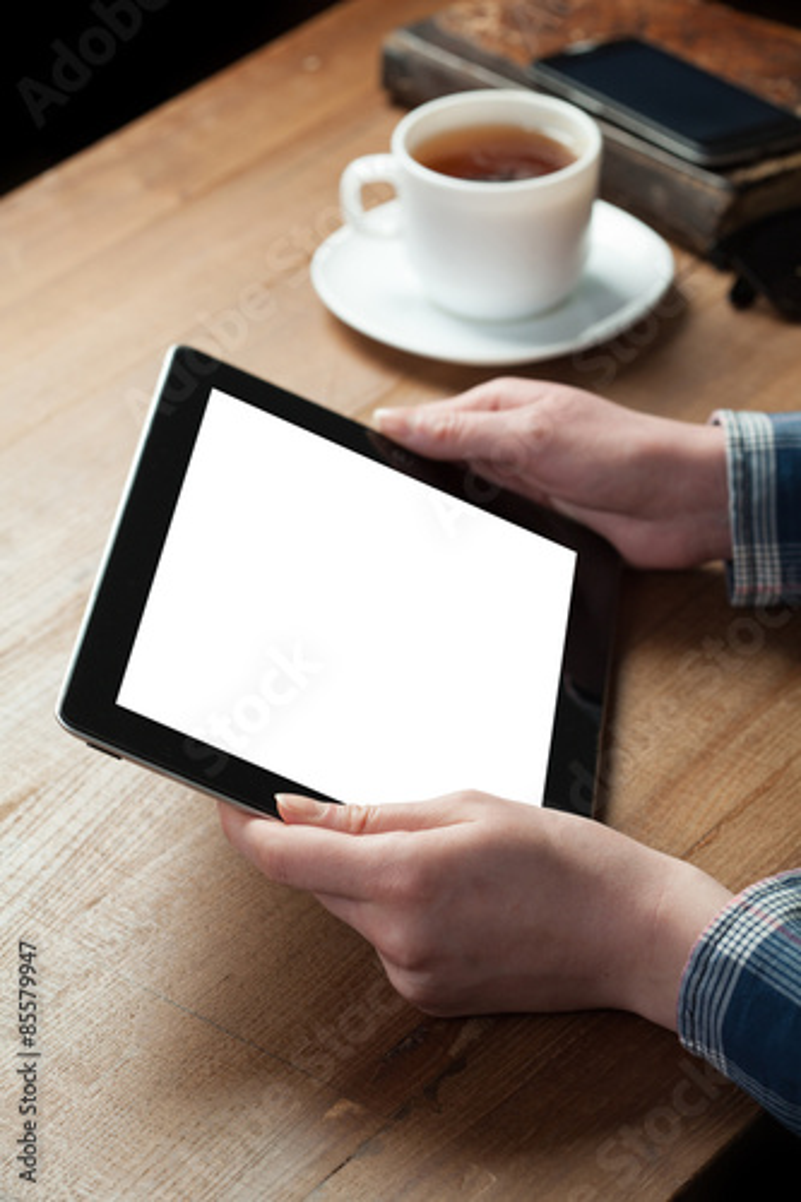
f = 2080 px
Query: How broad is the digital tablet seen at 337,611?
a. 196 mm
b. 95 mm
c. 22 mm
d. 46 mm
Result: a
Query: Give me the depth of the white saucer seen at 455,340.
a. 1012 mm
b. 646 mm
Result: a
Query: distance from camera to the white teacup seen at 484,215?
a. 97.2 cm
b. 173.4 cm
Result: a
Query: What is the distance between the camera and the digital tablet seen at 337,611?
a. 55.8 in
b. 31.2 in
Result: b
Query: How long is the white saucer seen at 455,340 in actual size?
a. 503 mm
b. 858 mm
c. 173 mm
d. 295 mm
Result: c
